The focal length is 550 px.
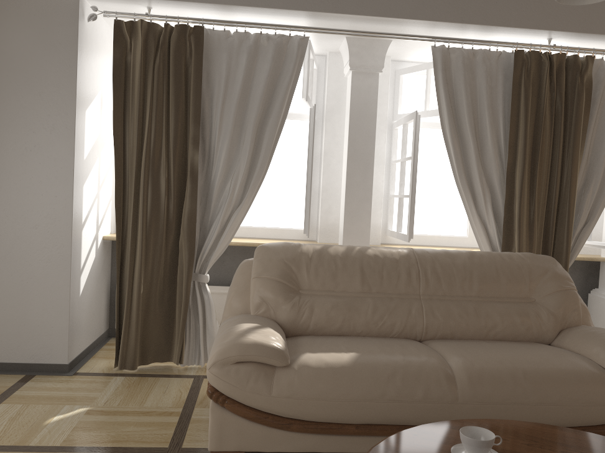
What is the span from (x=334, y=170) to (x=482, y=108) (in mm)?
1224

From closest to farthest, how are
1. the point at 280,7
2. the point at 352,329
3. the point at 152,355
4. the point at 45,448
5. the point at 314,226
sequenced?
1. the point at 45,448
2. the point at 352,329
3. the point at 280,7
4. the point at 152,355
5. the point at 314,226

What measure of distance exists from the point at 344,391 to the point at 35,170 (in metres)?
2.30

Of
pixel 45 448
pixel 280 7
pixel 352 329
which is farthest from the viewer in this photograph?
pixel 280 7

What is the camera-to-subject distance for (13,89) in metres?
3.29

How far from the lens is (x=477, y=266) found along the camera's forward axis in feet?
9.89

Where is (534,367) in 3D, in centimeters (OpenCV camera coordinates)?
(102, 62, 242)

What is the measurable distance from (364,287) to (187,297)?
1234 mm

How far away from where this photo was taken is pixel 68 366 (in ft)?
11.2

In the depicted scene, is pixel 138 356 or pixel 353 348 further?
pixel 138 356

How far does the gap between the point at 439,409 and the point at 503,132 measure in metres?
2.11

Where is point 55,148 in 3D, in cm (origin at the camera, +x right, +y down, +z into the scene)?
(-148, -47, 333)

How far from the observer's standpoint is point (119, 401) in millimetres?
3006

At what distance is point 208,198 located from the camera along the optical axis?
11.9ft

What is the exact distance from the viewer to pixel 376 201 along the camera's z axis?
439 centimetres

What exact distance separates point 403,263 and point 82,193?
81.1 inches

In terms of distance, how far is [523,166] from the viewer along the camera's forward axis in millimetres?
3583

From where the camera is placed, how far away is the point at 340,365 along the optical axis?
2.35m

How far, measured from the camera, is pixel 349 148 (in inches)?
157

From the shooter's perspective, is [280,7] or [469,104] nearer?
[280,7]

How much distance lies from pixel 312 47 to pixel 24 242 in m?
2.28

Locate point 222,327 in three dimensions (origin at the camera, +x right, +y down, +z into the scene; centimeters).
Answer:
(-38, 48, 264)
